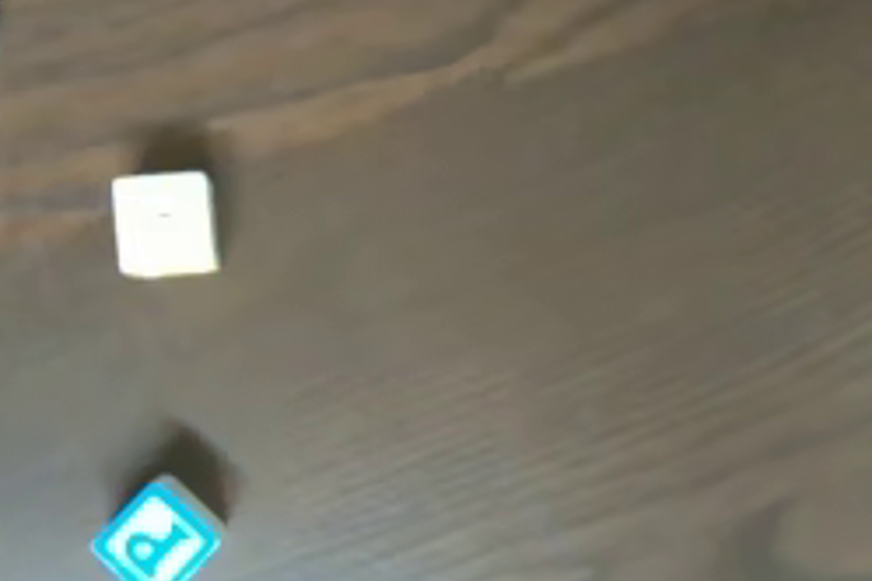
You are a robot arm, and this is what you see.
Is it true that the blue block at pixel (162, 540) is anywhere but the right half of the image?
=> yes
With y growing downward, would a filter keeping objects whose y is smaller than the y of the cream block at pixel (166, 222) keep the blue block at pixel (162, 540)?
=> no
